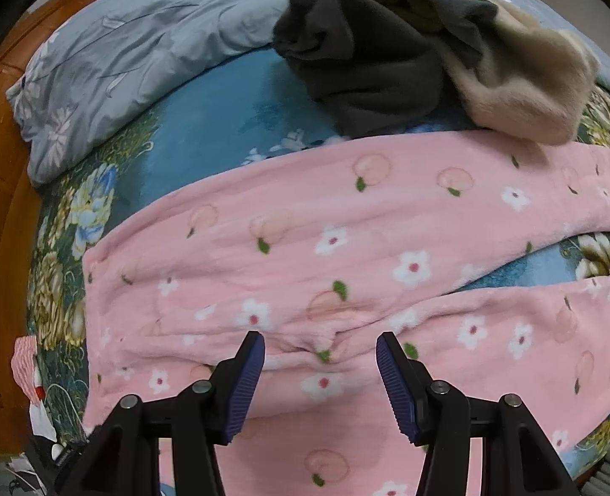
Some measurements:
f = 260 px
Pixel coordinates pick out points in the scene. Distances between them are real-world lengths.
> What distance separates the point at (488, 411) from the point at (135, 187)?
It's about 19.0 inches.
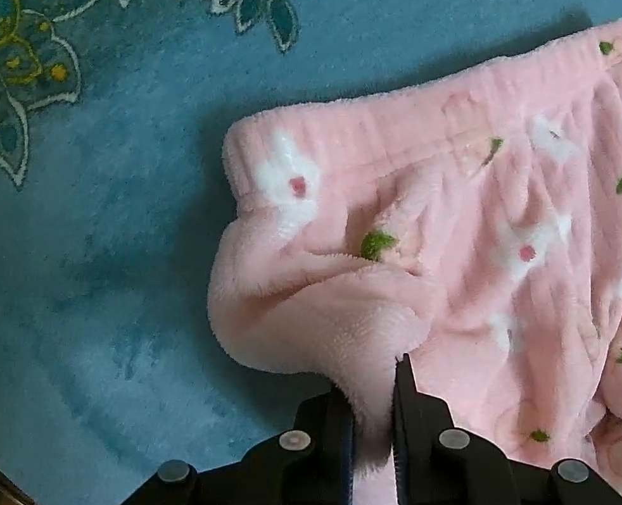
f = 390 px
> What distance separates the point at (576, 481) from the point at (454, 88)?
It's about 6.4 inches.
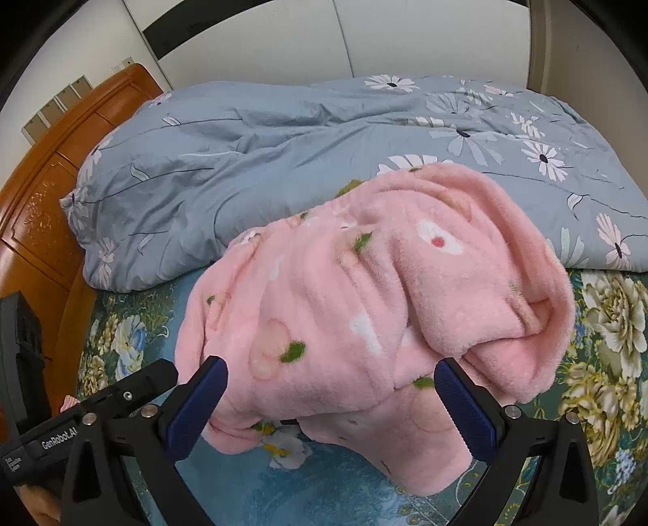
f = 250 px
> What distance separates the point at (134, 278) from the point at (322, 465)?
It's about 25.4 inches.
